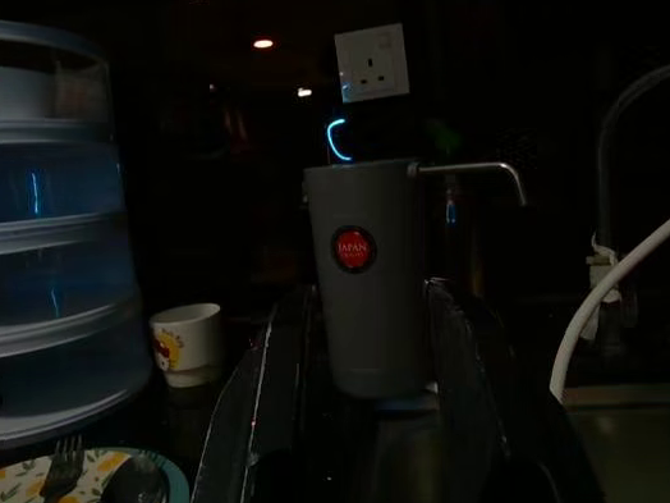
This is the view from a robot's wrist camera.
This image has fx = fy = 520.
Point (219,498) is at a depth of 2.5 inches.
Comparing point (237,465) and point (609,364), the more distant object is point (609,364).
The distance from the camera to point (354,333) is 20.6 inches.
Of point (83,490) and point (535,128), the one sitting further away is point (535,128).
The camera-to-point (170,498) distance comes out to 13.8 inches.
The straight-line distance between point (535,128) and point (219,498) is 23.3 inches.
